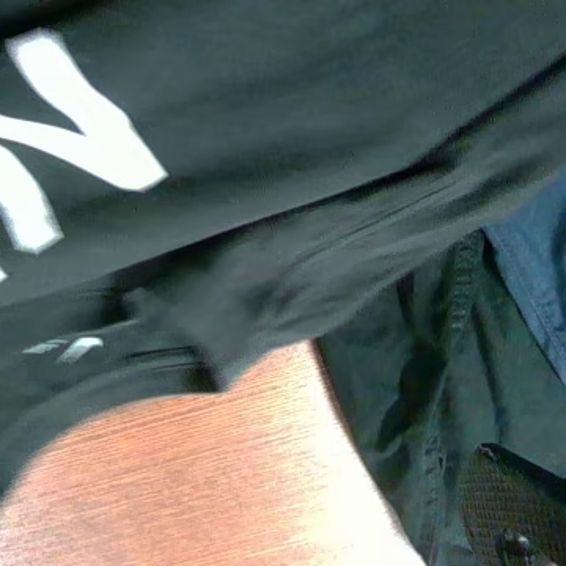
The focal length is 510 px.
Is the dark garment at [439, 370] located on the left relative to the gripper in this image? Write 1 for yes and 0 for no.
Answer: 0
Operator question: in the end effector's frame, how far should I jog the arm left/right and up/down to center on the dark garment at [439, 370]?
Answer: It's 0.105 m right and 0.072 m down.
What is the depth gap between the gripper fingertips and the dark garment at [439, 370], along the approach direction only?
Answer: That'd be 0.137 m.
